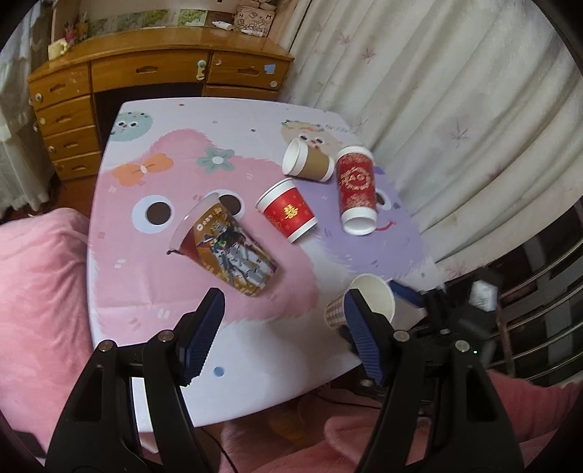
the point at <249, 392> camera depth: 25 cm.
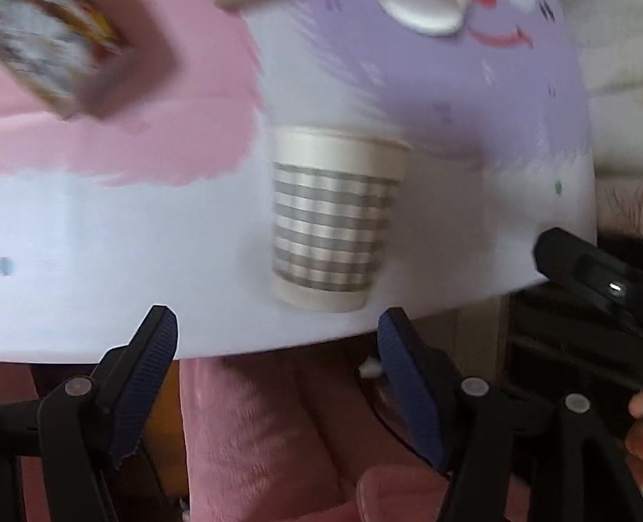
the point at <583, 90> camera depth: 35 cm.
